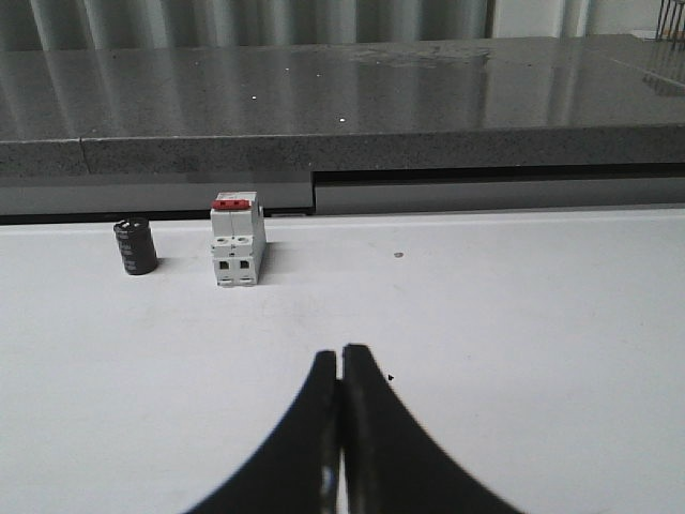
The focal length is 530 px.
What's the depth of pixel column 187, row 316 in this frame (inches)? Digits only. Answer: 16.9
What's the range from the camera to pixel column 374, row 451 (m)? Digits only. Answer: 0.074
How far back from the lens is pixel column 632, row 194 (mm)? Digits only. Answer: 576
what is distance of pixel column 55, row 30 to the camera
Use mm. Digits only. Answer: 1039
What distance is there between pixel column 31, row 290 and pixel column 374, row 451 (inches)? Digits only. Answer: 19.1
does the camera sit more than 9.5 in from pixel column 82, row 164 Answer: Yes.
